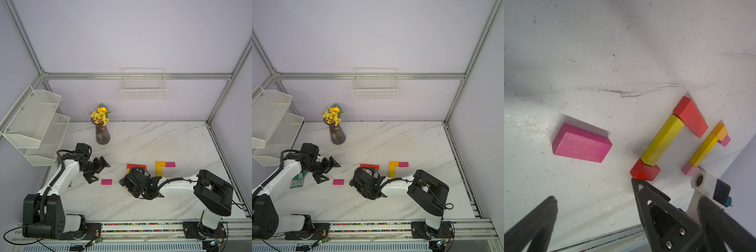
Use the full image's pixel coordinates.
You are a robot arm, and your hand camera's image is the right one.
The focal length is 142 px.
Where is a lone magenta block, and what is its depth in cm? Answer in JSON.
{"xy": [581, 142], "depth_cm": 15.1}
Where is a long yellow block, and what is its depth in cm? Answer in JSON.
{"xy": [662, 139], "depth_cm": 23.1}
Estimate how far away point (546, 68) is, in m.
0.12
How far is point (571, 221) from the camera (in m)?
0.23
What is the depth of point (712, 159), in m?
0.47
